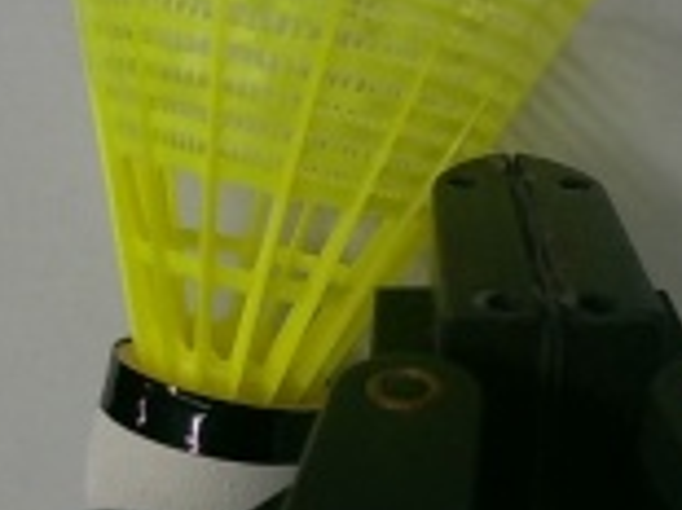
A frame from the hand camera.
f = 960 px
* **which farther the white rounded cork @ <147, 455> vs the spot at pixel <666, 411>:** white rounded cork @ <147, 455>
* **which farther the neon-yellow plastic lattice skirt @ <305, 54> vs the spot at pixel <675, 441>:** neon-yellow plastic lattice skirt @ <305, 54>
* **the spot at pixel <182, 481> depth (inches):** 3.6
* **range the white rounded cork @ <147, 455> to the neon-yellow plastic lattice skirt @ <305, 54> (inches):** 1.6
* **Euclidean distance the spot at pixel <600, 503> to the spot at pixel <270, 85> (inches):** 1.8
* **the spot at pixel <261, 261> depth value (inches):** 3.6
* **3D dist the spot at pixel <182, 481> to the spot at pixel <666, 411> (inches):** 1.8
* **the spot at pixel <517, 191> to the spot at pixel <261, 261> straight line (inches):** 1.0
